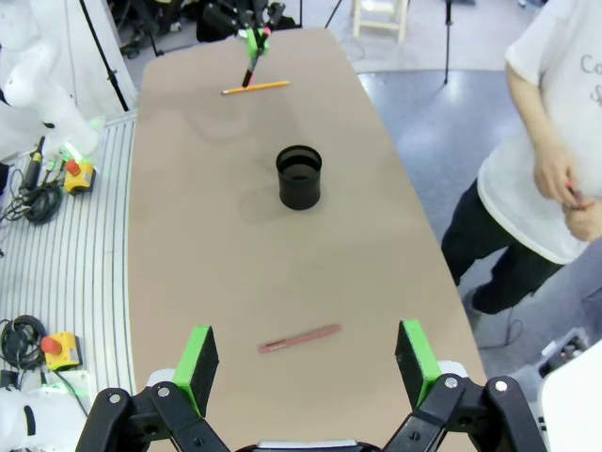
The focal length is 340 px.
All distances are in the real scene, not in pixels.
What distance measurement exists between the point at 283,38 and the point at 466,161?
1470mm

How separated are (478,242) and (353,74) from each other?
59.7 cm

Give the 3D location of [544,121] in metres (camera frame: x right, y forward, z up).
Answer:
(0.466, 0.513, 0.218)

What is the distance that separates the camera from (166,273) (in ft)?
1.989

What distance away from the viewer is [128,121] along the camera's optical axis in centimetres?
97.6

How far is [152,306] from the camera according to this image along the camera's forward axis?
1.893 feet

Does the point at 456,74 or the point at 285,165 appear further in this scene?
the point at 456,74

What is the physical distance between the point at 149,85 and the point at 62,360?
76.7 centimetres

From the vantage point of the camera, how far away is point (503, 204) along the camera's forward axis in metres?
0.729

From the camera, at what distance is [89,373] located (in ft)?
2.080

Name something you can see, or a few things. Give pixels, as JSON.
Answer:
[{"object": "pencil", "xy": [256, 87]}]

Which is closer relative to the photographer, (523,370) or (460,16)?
(523,370)

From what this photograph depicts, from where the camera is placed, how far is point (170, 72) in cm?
88.6

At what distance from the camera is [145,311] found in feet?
1.879

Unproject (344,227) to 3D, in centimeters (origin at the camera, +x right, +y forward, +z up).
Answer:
(8.2, 64.7, 1.4)

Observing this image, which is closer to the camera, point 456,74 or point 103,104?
point 103,104

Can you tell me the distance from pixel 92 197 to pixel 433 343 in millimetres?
932

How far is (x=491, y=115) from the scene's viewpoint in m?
2.137
